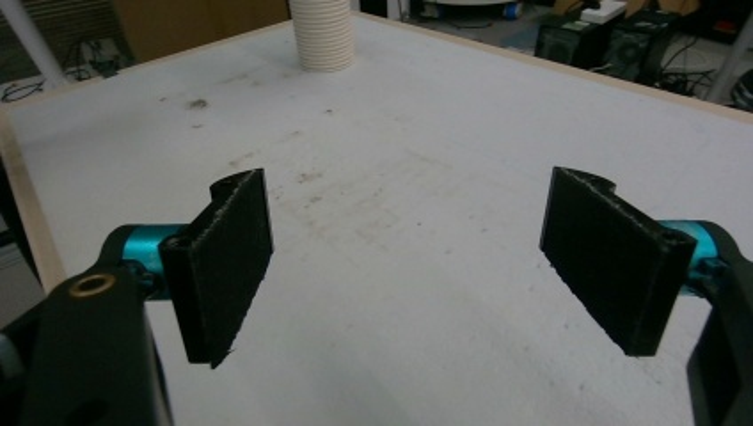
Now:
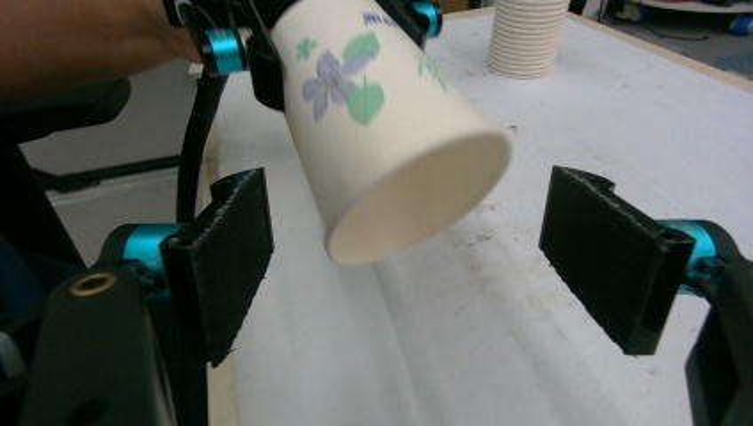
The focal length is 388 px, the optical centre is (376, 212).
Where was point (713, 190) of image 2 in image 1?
[476, 124]
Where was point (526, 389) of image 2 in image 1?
[364, 294]
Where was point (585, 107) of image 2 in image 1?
[383, 84]
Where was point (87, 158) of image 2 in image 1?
out of view
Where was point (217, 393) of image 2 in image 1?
hidden
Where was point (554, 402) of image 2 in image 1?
[386, 294]
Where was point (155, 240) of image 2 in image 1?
on the gripper
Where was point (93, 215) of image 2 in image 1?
out of view
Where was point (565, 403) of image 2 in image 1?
[393, 293]
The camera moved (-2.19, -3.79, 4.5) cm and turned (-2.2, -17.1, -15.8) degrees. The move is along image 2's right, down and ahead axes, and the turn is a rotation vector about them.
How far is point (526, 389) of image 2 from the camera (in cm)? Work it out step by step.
Match in image 1: (364, 294)
Lens distortion: small
Without the rotation = (364, 294) rotated by (2.2, 17.1, 15.8) degrees = (460, 290)
Shift in y = 290 - 389 = -99 px
Pixels from centre = 290 - 212 = 78 px
Depth = (focal length * move down - pixels from centre * move ahead) / shift = (388 * (-3.79) - 78 * 4.5) / (-99) = (-1470.52 - 351) / (-99) = -1821.52 / (-99) = 18.4 cm
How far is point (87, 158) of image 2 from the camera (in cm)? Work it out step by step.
Match in image 1: out of view, so can't triangulate
Depth ~ 146.7 cm
